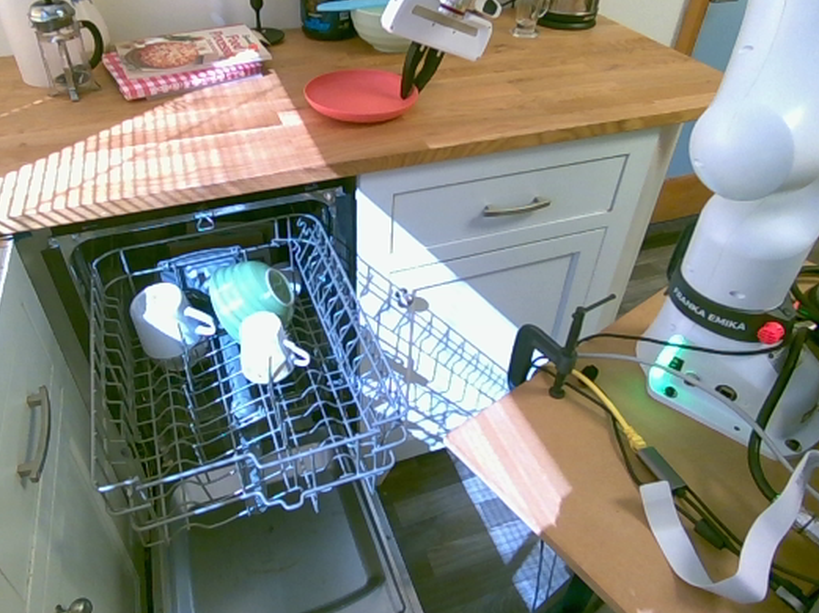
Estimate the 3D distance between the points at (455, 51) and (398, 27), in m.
0.122
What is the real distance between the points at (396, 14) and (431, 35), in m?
0.076
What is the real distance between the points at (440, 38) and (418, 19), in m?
0.056
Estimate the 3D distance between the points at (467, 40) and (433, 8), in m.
0.093
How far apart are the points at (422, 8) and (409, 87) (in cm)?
13.2
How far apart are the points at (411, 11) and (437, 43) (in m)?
0.078
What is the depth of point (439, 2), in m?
0.974
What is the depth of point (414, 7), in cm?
96.5
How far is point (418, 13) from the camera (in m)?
0.975
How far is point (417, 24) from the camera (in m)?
0.982
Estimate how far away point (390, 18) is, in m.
0.963
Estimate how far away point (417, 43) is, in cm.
101.1
